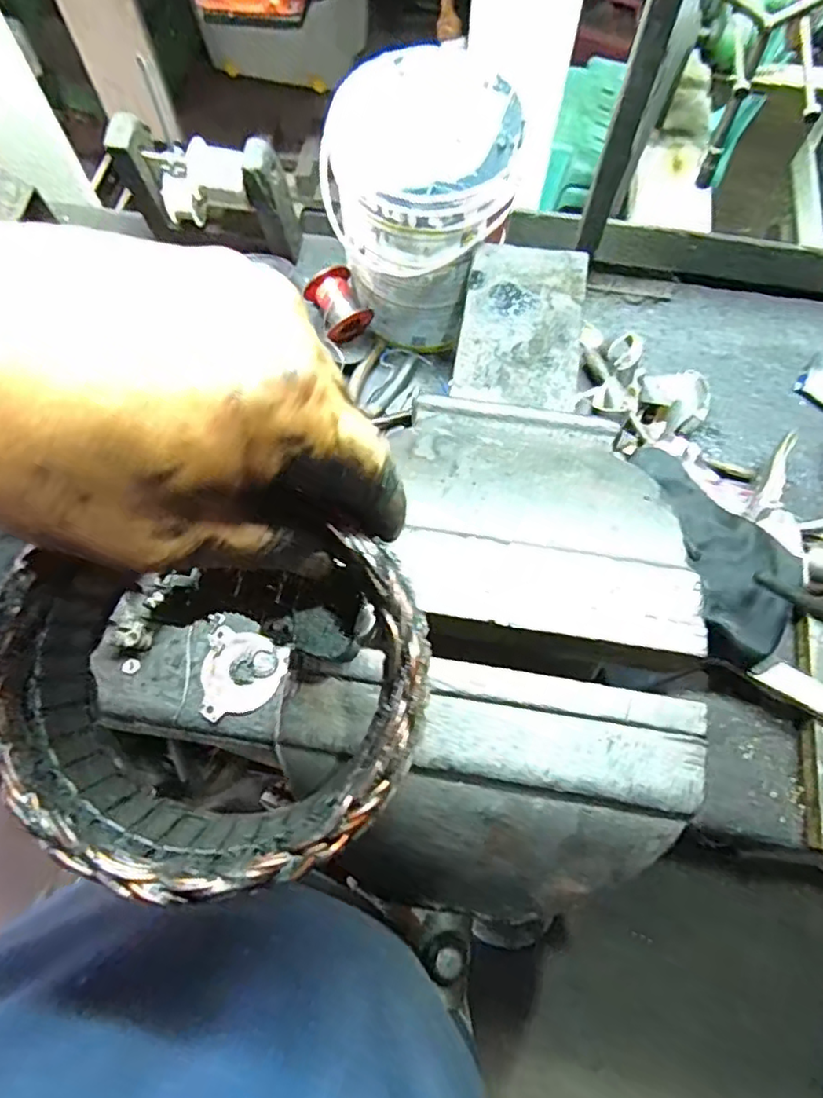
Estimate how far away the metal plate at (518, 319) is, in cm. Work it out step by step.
Edge pixels: (533, 248), (511, 405)
Physical size ≈ 13.2 cm
Size in the image = √((533 - 511)² + (405 - 248)²) = 159 px
Focal length ≈ 620 px
Depth = focal length × physical size / size in the image = 620 × 13.2 / 159 = 51.5 cm
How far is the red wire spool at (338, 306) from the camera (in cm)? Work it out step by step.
Edge pixels: (319, 272), (357, 338)
Physical size ≈ 7.9 cm
Size in the image = √((357 - 319)² + (338 - 272)²) = 76 px
Depth = focal length × physical size / size in the image = 620 × 7.9 / 76 = 64.4 cm
